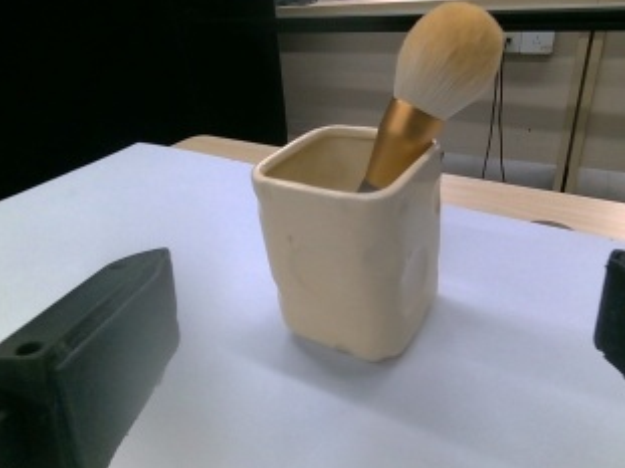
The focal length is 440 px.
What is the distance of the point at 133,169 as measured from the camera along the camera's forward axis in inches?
21.81

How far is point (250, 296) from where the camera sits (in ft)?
1.018

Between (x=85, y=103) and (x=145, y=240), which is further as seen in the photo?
(x=85, y=103)

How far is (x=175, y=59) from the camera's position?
1318 millimetres

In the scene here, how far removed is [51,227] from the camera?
0.446 metres

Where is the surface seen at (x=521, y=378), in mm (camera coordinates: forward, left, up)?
(220, -109, -76)

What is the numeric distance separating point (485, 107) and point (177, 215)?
1.225 metres

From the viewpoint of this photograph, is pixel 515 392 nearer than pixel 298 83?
Yes

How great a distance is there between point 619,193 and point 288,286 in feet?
4.751

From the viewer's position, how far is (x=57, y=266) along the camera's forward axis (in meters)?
0.380

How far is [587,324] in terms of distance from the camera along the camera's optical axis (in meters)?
0.243

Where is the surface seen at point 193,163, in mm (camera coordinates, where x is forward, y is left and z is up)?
(545, 143, 86)

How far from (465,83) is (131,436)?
23.9 cm

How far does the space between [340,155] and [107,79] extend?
1126mm

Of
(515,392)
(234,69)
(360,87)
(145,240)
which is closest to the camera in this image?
(515,392)

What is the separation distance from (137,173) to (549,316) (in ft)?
1.539

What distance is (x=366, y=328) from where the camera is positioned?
222 mm

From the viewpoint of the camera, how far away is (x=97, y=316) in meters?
0.063

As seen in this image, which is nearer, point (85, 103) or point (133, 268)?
point (133, 268)

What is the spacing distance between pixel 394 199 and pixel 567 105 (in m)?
1.328

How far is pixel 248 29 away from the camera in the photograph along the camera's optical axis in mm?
1284

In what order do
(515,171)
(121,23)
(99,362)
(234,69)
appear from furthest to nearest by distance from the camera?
(515,171), (234,69), (121,23), (99,362)

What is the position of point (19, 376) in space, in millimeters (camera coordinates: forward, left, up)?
(55, 35, -17)
